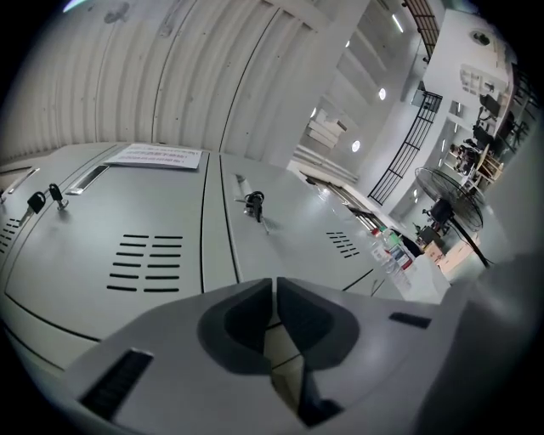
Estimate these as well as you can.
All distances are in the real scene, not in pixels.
Pixel (324, 238) and pixel (188, 202) are 22.9 centimetres apart.
Of pixel (188, 202) and pixel (165, 154), nearest the camera position is pixel (188, 202).
Pixel (201, 173) appears at a camera distance of 24.5 centimetres.
